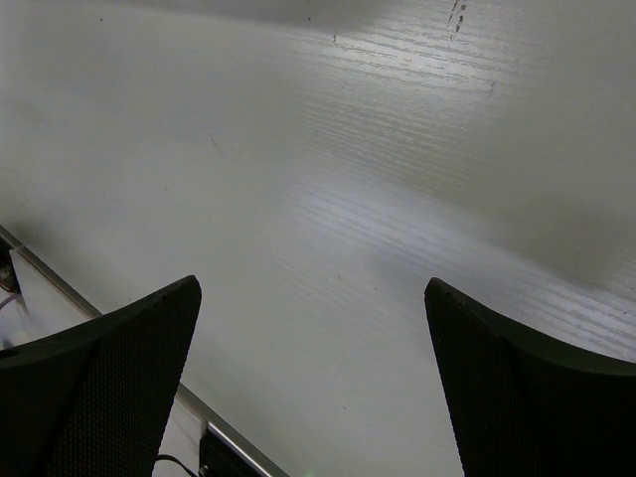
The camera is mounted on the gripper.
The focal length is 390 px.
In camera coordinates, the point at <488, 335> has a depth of 9 centimeters.
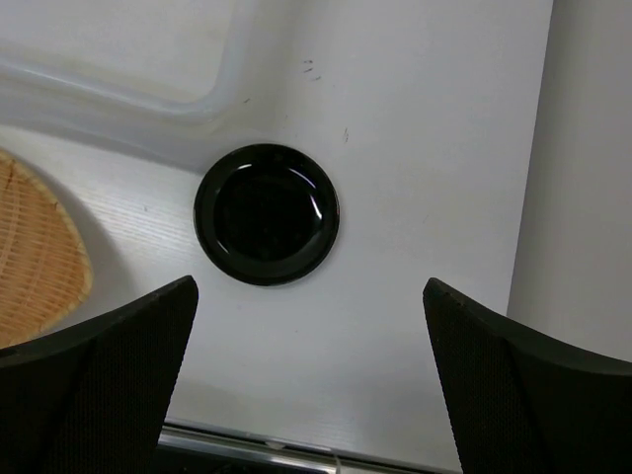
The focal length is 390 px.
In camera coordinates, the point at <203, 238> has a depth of 39 centimeters.
